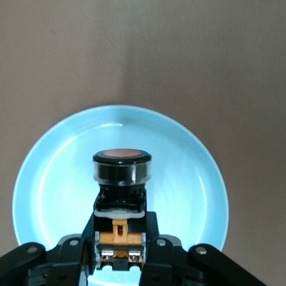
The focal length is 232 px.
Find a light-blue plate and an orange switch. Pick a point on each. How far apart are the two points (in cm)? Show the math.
Light-blue plate: pixel (52, 185), depth ≈ 20.8 cm
Orange switch: pixel (121, 168), depth ≈ 12.1 cm
Difference in the image plane ≈ 7.3 cm
Depth difference = 20.8 - 12.1 = 8.7 cm
Total distance = √(difference in the image plane² + depth difference²) = √(7.3² + 8.7²) = 11.4 cm
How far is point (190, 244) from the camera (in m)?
0.21
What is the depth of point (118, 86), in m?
0.21
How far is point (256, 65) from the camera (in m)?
0.20
